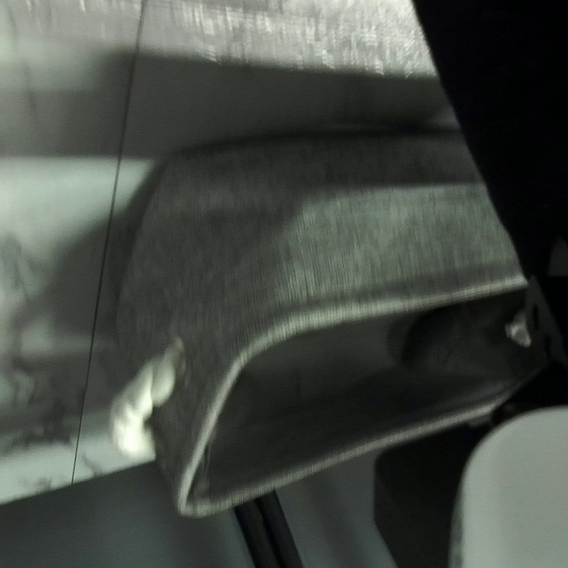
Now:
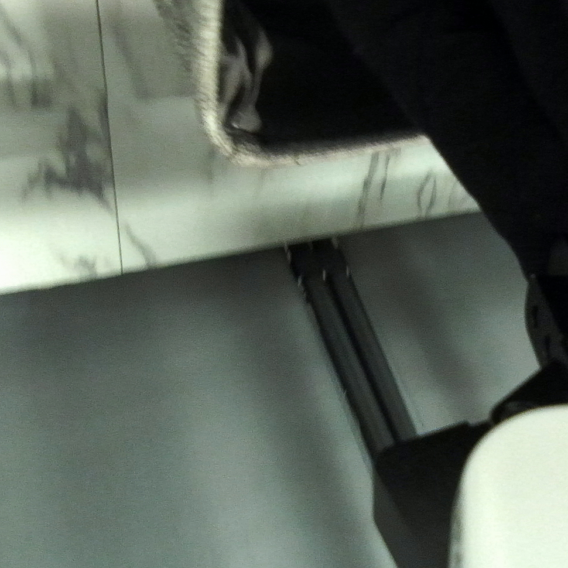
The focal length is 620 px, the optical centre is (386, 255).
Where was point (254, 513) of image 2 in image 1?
out of view
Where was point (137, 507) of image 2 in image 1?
out of view
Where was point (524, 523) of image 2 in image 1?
on the gripper
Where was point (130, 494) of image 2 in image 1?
out of view
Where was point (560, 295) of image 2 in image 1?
on the gripper
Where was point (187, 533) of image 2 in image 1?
out of view
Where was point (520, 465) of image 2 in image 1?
on the gripper
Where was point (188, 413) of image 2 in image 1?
out of view
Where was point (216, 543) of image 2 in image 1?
out of view
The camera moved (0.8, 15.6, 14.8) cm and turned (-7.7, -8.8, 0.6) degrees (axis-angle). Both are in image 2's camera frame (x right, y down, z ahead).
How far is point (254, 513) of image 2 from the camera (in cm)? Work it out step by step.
Match in image 1: out of view, so can't triangulate
Depth by eye ≈ 44.1 cm
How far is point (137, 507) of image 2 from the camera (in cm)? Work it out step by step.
Match in image 1: out of view, so can't triangulate
Depth by eye ≈ 42.5 cm
